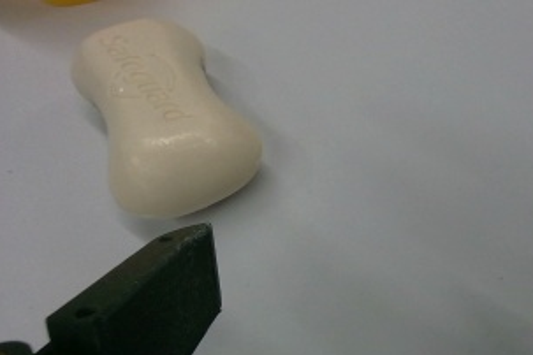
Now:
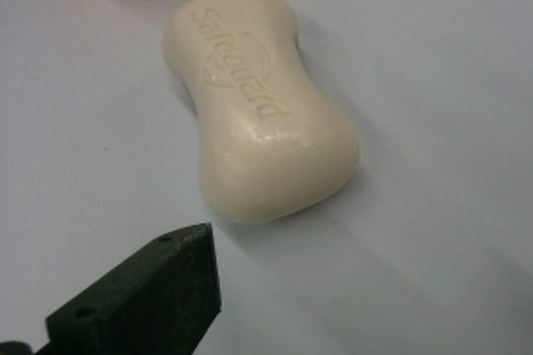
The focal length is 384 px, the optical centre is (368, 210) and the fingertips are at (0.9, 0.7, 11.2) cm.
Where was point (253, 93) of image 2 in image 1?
[159, 102]
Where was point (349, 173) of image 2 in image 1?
[253, 167]
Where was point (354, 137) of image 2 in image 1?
[255, 137]
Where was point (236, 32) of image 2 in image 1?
[143, 54]
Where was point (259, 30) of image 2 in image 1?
[165, 52]
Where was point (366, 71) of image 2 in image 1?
[270, 90]
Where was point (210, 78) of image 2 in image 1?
[117, 91]
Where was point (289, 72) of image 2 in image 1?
[193, 85]
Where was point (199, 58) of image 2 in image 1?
[107, 76]
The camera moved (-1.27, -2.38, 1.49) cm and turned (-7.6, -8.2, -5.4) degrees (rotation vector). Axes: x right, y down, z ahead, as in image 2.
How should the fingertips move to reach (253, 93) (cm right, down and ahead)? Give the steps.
Match in image 1: (159, 102)
Lens distortion: small
Without the rotation = (159, 102) rotated by (7.6, 8.2, 5.4) degrees = (230, 37)
Shift in y = 37 − 93 = -56 px
Pixels from centre = 37 − 210 = -173 px
Depth = (focal length × move down − pixels from centre × move ahead) ÷ shift = (384 × (-2.38) − (-173) × 1.49) ÷ (-56) = (-913.92 − (-257.77)) ÷ (-56) = -656.15 ÷ (-56) = 11.7 cm
Right of the camera = (x − centre x) × depth ÷ focal length = (253 − 368) × 11.7 ÷ 384 = -3.5 cm
Down from the camera = (y − centre y) × depth ÷ focal length = (93 − 210) × 11.7 ÷ 384 = -3.6 cm
From the fingertips = (right, down, depth) − fingertips = (-3.5, -3.6, 11.7) − (0.9, 0.7, 11.2) = (-4.4, -4.3, 0.5) cm
Between the fingers? no
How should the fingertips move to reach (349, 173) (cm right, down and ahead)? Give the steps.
Match in image 1: (253, 167)
Lens distortion: small
Without the rotation = (253, 167) rotated by (7.6, 8.2, 5.4) degrees = (316, 108)
Shift in y = 108 − 173 = -65 px
Pixels from centre = 108 − 210 = -102 px
Depth = (focal length × move down − pixels from centre × move ahead) ÷ shift = (384 × (-2.38) − (-102) × 1.49) ÷ (-65) = (-913.92 − (-151.98)) ÷ (-65) = -761.94 ÷ (-65) = 11.7 cm
Right of the camera = (x − centre x) × depth ÷ focal length = (349 − 368) × 11.7 ÷ 384 = -0.6 cm
Down from the camera = (y − centre y) × depth ÷ focal length = (173 − 210) × 11.7 ÷ 384 = -1.1 cm
From the fingertips = (right, down, depth) − fingertips = (-0.6, -1.1, 11.7) − (0.9, 0.7, 11.2) = (-1.5, -1.8, 0.5) cm
Between the fingers? maybe
